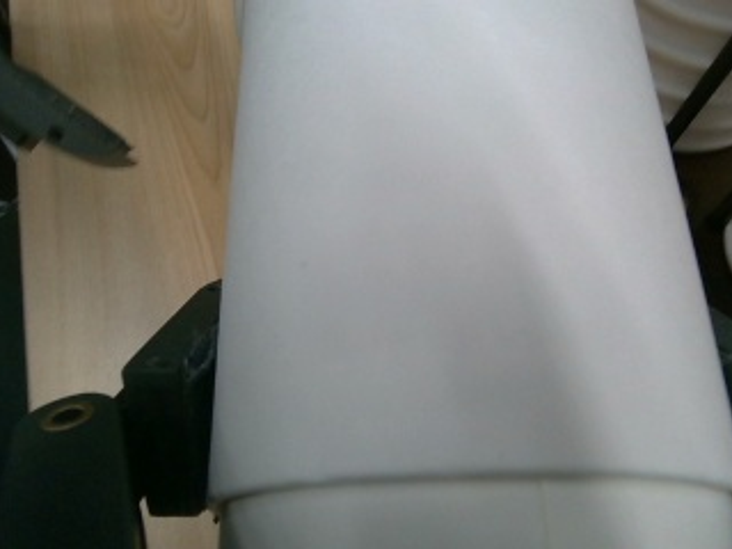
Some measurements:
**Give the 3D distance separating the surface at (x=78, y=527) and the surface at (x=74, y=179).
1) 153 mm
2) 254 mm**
2

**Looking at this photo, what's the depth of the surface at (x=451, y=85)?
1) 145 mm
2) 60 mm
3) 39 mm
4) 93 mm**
2

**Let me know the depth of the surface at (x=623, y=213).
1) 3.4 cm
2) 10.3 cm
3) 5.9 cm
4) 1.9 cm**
3

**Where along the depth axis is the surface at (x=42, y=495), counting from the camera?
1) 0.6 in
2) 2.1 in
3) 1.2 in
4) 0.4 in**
2

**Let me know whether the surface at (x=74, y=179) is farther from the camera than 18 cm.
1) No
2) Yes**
2

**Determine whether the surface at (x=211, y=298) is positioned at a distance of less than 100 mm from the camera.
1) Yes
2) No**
1

